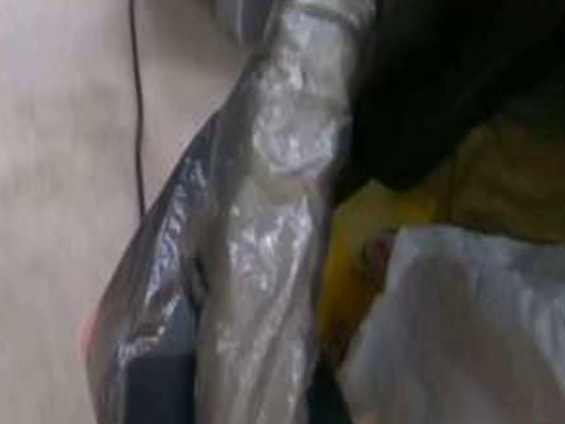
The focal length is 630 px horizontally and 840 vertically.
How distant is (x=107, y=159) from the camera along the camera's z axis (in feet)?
2.092

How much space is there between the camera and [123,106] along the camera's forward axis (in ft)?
2.271

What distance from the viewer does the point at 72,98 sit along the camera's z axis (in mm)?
674

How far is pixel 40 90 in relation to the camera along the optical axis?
668mm

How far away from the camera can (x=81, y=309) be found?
1.698 ft

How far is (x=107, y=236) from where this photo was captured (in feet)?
1.898

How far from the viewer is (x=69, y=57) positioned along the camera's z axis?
712mm

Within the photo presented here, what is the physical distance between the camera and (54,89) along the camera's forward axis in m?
0.677

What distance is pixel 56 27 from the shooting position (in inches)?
29.11
